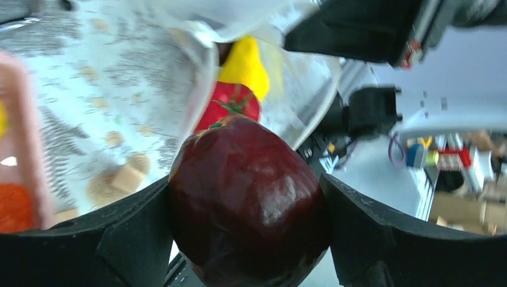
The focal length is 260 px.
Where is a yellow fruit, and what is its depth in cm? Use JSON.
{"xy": [243, 70], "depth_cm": 32.3}
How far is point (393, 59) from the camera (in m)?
0.187
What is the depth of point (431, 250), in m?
0.055
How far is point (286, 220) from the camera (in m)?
0.099
